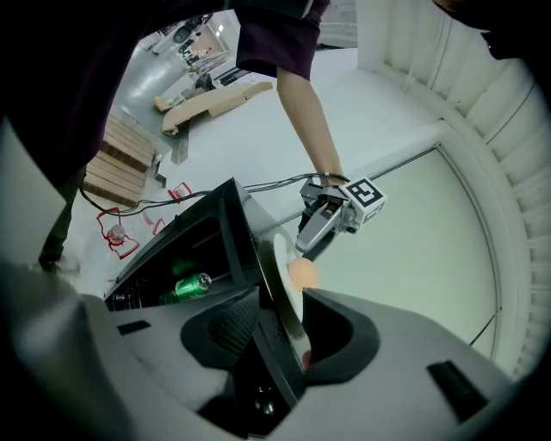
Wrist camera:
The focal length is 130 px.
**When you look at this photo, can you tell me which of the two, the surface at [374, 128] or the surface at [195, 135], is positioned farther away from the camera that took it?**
The surface at [195, 135].

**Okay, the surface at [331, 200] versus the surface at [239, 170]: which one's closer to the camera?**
The surface at [331, 200].

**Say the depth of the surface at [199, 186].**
96.0 centimetres.

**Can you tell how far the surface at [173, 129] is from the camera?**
114.4 centimetres.

